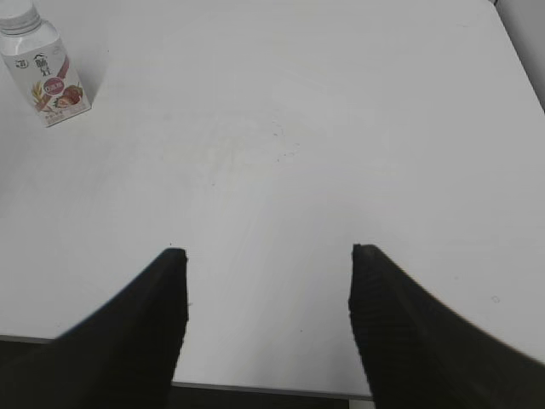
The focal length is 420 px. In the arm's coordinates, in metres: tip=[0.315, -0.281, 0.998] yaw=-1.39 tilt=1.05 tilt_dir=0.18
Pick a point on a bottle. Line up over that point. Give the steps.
Bottle: pixel (43, 75)
Where the gripper would land: below the picture
Offset right in the picture ≈ -0.209 m
Offset up in the picture ≈ 0.277 m
Picture right, in the arm's axes = (cos(yaw), sin(yaw)) = (cos(-1.39), sin(-1.39)) = (0.180, -0.984)
Picture up, in the arm's axes = (-sin(yaw), cos(yaw)) = (0.984, 0.180)
Move = offset right × picture right + offset up × picture up = -0.209 × (0.180, -0.984) + 0.277 × (0.984, 0.180) = (0.235, 0.256) m
Goal = tip + move = (0.315, -0.281) + (0.235, 0.256) = (0.550, -0.025) m
Length of the move = √(0.235² + 0.256²) = 0.348 m
Lined up before moving (within 0.02 m)? 0.348 ≥ 0.02, so no
